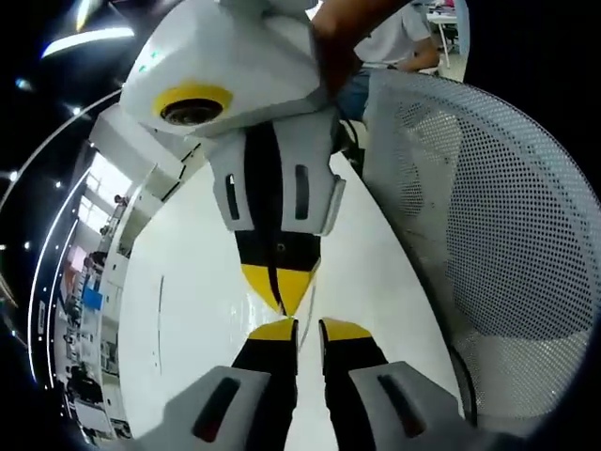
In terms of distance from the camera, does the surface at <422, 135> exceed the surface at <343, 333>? yes
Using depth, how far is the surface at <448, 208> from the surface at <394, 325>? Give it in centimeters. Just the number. 13.4
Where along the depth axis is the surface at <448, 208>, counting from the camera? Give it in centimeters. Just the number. 15.8
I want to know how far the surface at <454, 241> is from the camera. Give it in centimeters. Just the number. 15.8
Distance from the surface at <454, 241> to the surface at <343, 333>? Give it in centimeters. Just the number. 14.9
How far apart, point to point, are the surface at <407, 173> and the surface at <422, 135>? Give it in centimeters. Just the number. 5.2
